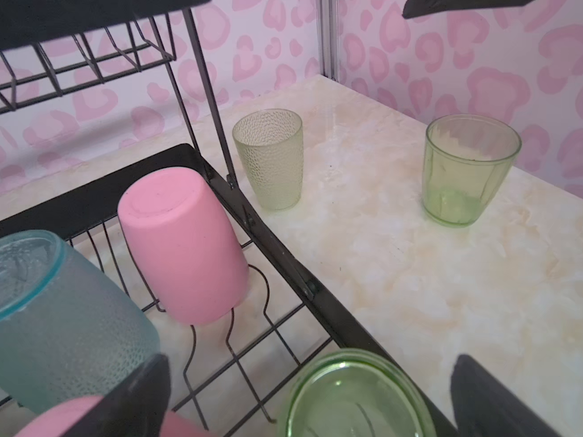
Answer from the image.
### After exchanging the positions of the frosted teal tumbler seen at (x=38, y=313) and the frosted whitish tumbler seen at (x=269, y=160), would the camera see the frosted whitish tumbler seen at (x=269, y=160) as the nearer of the two?
Yes

### Leaving out the nearer of the frosted whitish tumbler seen at (x=269, y=160) and the frosted teal tumbler seen at (x=38, y=313) to the camera, is the frosted whitish tumbler seen at (x=269, y=160) the one left?
Yes

### Would shifting the gripper slightly rightward, as seen by the camera, bring it nearer to the frosted teal tumbler seen at (x=38, y=313)?
No

### Camera's-eye view: which sideways move, right or left, would risk hitting the frosted teal tumbler seen at (x=38, y=313)?
Left

